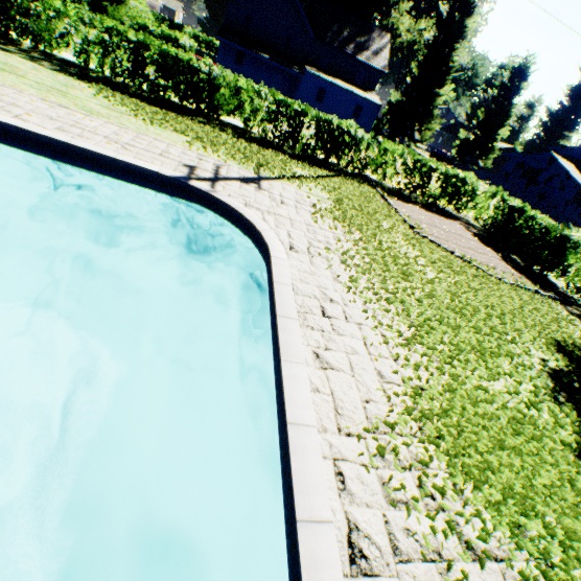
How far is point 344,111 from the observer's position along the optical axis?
42367 mm

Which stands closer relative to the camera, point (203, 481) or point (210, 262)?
point (203, 481)

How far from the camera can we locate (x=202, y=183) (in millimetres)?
7693

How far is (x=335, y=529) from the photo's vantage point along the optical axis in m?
2.50

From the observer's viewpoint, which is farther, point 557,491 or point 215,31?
point 215,31

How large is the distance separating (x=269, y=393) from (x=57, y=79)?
11887 millimetres

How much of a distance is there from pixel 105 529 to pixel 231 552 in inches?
65.0

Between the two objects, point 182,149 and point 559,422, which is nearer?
point 559,422

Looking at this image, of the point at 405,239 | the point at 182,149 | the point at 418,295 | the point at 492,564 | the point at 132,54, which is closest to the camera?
the point at 492,564

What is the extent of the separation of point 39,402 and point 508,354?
26.3ft

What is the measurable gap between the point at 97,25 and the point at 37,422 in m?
13.2

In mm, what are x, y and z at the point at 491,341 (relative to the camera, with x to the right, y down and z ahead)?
(3838, 979, 6235)

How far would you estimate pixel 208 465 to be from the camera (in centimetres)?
533

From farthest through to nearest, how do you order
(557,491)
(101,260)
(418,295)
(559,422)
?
(101,260), (418,295), (559,422), (557,491)

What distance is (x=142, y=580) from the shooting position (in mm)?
3874

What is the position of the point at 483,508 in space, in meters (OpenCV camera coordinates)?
(1.89, 2.14, 3.12)

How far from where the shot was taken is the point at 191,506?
4.74 m

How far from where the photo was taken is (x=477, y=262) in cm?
1049

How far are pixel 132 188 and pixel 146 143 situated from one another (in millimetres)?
1870

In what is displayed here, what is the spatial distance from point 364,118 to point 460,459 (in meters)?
46.5

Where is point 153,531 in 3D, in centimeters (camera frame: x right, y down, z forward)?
(-182, 321, 433)

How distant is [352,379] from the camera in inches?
158

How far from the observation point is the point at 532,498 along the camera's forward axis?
3367mm
